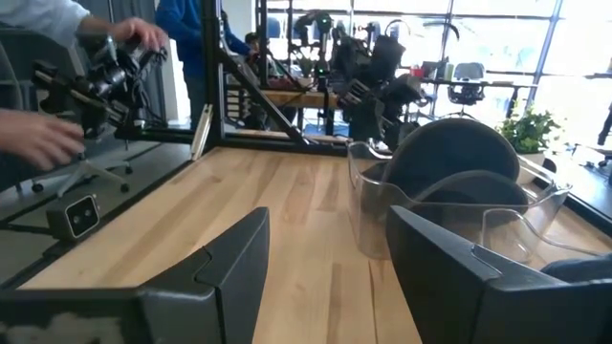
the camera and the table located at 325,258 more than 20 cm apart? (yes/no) Yes
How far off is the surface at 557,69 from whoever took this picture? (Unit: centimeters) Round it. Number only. 363
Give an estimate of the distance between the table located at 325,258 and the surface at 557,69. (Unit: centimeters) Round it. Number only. 458
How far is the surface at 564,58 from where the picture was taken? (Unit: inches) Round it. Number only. 141
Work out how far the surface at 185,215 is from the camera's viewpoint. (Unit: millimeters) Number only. 470
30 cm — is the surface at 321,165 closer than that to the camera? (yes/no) No
